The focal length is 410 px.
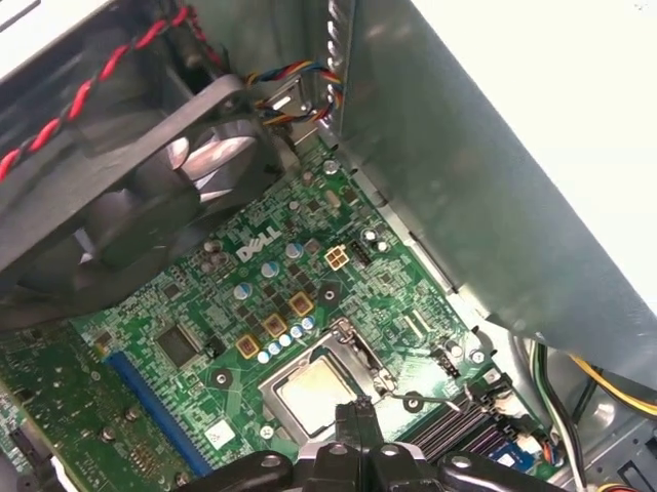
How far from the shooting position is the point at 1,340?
0.161 metres

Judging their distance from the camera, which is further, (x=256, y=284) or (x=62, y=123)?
(x=256, y=284)

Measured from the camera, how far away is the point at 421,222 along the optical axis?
0.200 metres

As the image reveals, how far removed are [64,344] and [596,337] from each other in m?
0.215

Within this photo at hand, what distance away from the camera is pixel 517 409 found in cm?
20.4

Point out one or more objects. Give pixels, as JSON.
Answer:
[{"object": "black fan", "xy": [132, 174]}]

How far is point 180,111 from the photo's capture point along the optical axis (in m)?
0.081

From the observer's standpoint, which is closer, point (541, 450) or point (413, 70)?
point (413, 70)

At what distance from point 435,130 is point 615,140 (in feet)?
0.148

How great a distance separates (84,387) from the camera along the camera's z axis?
7.19 inches

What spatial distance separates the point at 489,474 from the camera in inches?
3.50

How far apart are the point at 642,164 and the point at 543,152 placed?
2.1 cm

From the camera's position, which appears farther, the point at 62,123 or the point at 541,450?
the point at 541,450

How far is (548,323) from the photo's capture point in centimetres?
14.0

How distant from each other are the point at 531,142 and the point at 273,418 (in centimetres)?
19.2

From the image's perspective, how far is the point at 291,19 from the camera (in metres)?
0.137

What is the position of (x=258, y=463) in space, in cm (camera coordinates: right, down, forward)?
(-1.6, 4.9, 9.2)

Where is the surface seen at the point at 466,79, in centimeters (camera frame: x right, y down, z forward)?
(2.9, -3.7, 8.6)
